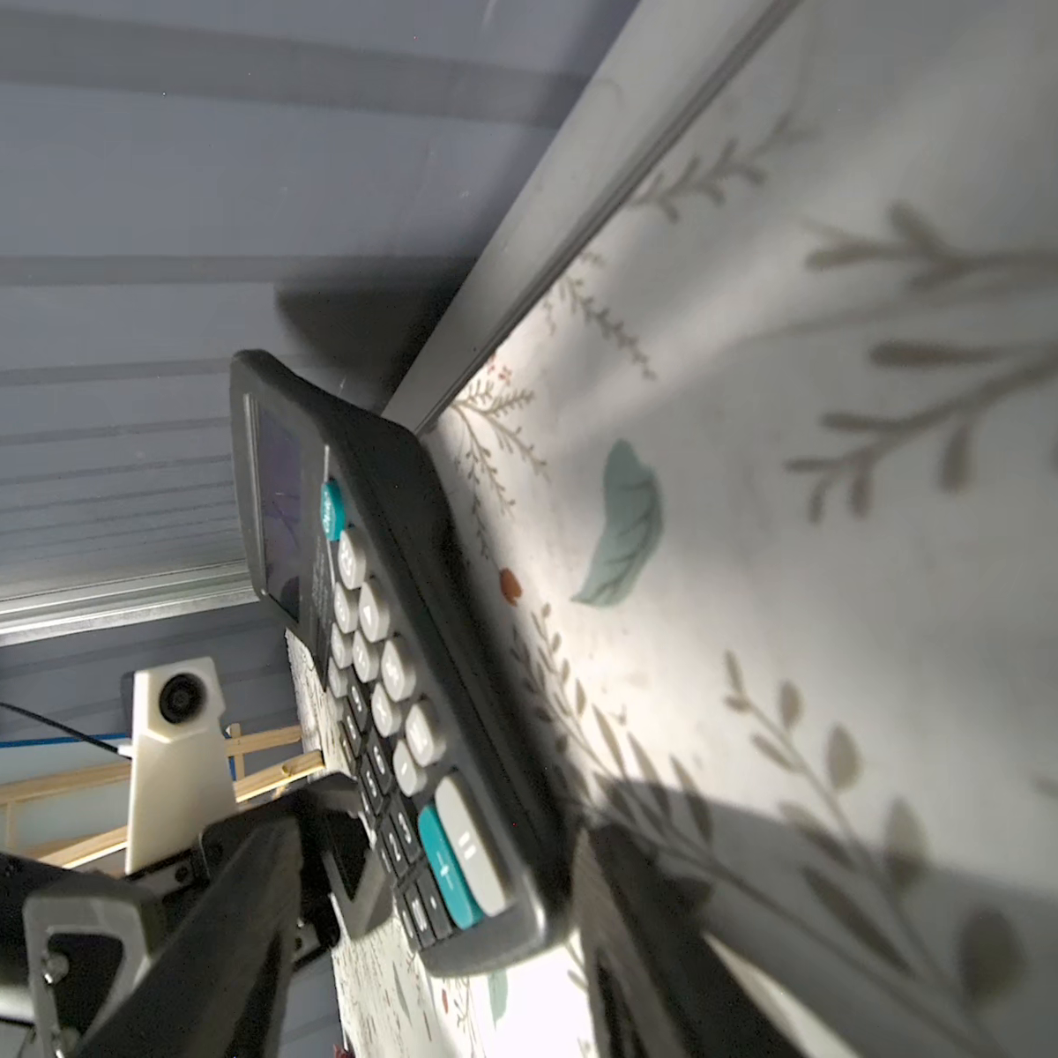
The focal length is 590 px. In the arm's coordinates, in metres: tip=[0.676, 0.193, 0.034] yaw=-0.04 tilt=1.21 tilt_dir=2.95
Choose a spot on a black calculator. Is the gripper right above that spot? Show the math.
Black calculator: pixel (420, 733)
Spot straight below the gripper: (496, 842)
Error right in the picture ≈ -0.018 m
Error up in the picture ≈ 0.009 m
Picture right, in the arm's axes = (cos(yaw), sin(yaw)) = (cos(-0.04), sin(-0.04)) = (0.999, -0.040)
Picture up, in the arm's axes = (-sin(yaw), cos(yaw)) = (0.040, 0.999)
Move = error right × picture right + error up × picture up = -0.018 × (0.999, -0.040) + 0.009 × (0.040, 0.999) = (-0.018, 0.010) m
New position = tip + move = (0.676, 0.193) + (-0.018, 0.010) = (0.658, 0.203) m
Length of the move = √((-0.018)² + 0.010²) = 0.021 m
Lined up (within 0.02 m)? 0.021 ≥ 0.02, so no
